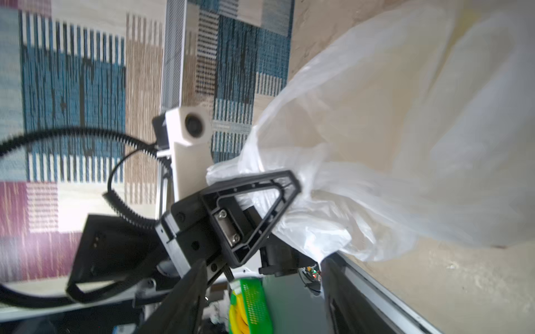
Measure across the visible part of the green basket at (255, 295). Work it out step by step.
Real size ≈ 8.4 cm
Edges: (245, 308), (266, 304)
Size in the image = √((266 − 245)² + (308 − 304)²) = 21 px
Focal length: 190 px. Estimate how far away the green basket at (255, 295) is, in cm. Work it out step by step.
Depth = focal length × real size / size in the image = 190 × 8.4 / 21 = 76.0 cm
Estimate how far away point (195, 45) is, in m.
0.610
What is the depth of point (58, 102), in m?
0.510
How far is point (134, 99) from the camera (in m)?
0.571
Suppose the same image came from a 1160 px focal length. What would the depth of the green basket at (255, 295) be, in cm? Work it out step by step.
Depth = focal length × real size / size in the image = 1160 × 8.4 / 21 = 464.0 cm
